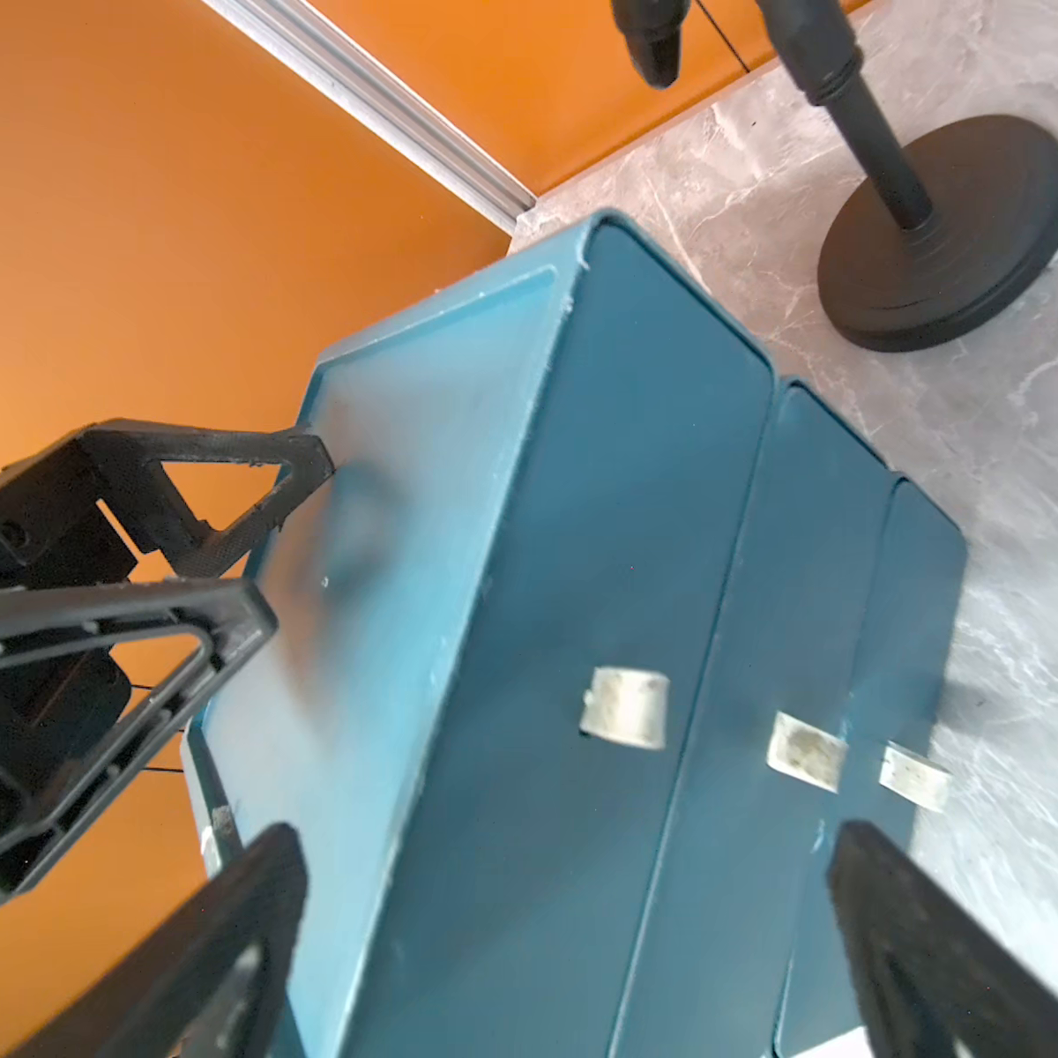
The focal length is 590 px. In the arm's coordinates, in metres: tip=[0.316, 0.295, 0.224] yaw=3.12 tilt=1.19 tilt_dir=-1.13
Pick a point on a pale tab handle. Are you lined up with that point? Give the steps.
Pale tab handle: at (622, 704)
Spot straight below the gripper: (1005, 870)
Gap right in the picture ≈ -0.008 m
Gap up in the picture ≈ 0.026 m
Picture right, in the arm's axes = (cos(yaw), sin(yaw)) = (cos(3.12), sin(3.12)) = (-1.000, 0.022)
Picture up, in the arm's axes = (-sin(yaw), cos(yaw)) = (-0.022, -1.000)
Move = gap right · picture right + gap up · picture up = -0.008 · (-1.000, 0.022) + 0.026 · (-0.022, -1.000) = (0.007, -0.026) m
Target = tip + move = (0.316, 0.295) + (0.007, -0.026) = (0.323, 0.269) m
Length of the move = √(0.007² + (-0.026)²) = 0.027 m
Lined up (within 0.02 m)? 0.027 ≥ 0.02, so no
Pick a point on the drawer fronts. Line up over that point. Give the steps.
Drawer fronts: at (612, 548)
Spot straight below the gripper: (1005, 870)
Gap right in the picture ≈ -0.002 m
Gap up in the picture ≈ 0.056 m
Picture right, in the arm's axes = (cos(yaw), sin(yaw)) = (cos(3.12), sin(3.12)) = (-1.000, 0.022)
Picture up, in the arm's axes = (-sin(yaw), cos(yaw)) = (-0.022, -1.000)
Move = gap right · picture right + gap up · picture up = -0.002 · (-1.000, 0.022) + 0.056 · (-0.022, -1.000) = (0.001, -0.056) m
Target = tip + move = (0.316, 0.295) + (0.001, -0.056) = (0.317, 0.239) m
Length of the move = √(0.001² + (-0.056)²) = 0.056 m
Lined up to begin with (within 0.02 m)? 0.056 ≥ 0.02, so no
